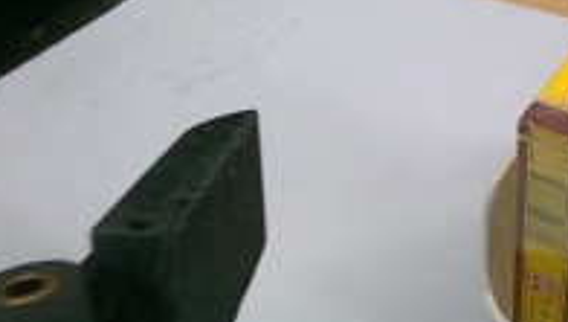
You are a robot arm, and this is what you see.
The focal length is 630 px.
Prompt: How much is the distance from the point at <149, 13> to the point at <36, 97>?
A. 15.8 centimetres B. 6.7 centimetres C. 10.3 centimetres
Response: C

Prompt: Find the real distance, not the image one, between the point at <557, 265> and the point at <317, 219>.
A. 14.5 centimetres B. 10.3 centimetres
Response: A

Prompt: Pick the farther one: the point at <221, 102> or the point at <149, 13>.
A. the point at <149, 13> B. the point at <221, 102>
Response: A

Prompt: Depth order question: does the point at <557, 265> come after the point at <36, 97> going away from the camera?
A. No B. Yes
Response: A

